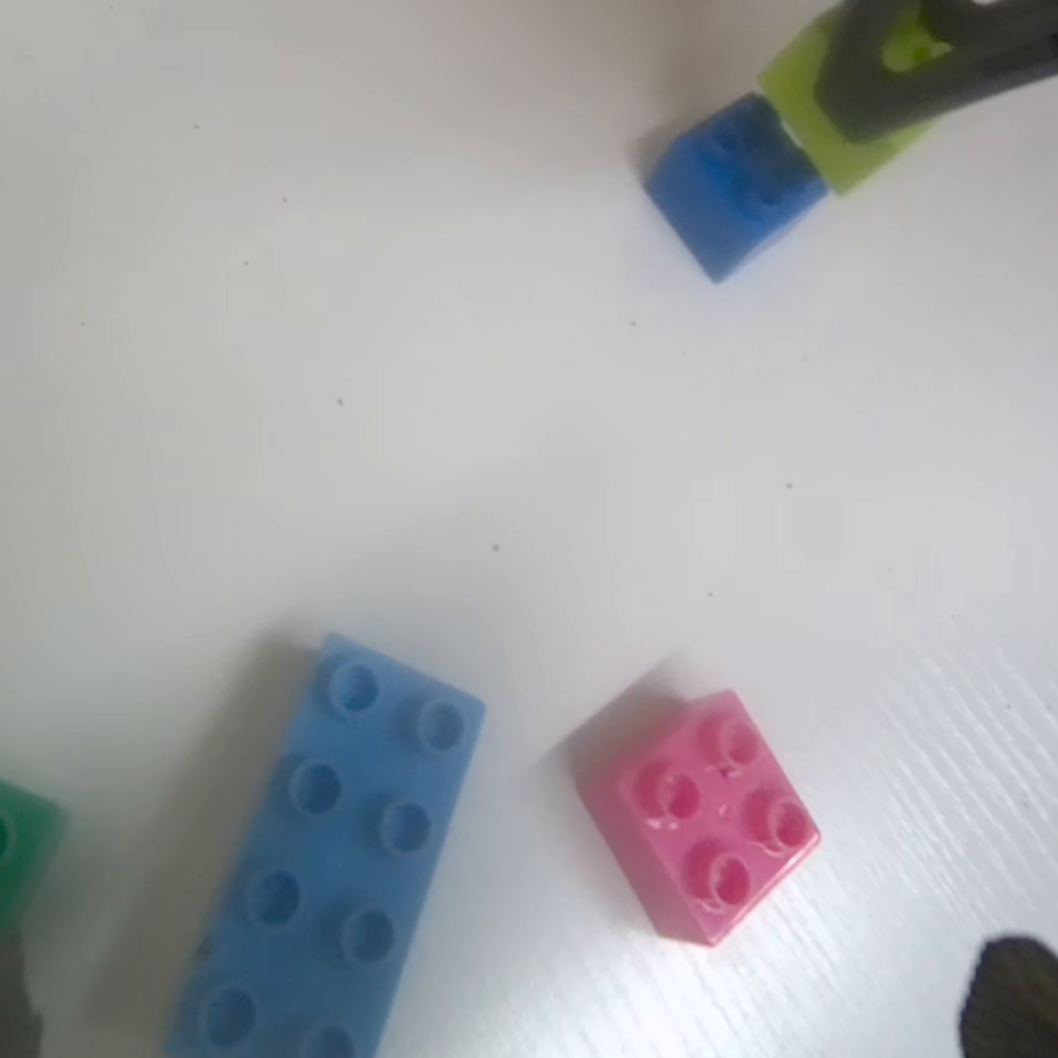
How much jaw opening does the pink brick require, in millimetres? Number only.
35

